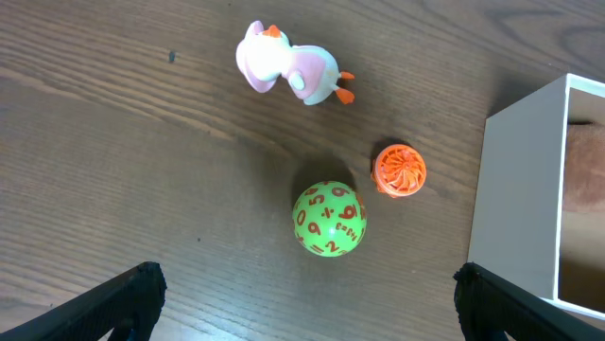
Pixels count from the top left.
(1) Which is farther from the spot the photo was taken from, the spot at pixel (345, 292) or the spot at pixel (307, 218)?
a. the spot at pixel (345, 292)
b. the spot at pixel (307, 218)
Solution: a
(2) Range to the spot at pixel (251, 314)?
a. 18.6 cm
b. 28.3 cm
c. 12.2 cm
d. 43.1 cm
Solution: b
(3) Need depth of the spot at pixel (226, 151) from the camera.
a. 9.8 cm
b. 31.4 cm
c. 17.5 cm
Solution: b
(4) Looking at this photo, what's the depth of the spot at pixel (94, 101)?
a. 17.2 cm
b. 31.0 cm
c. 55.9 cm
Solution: b
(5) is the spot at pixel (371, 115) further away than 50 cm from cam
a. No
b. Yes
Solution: a
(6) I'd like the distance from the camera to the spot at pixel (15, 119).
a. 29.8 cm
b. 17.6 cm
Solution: a
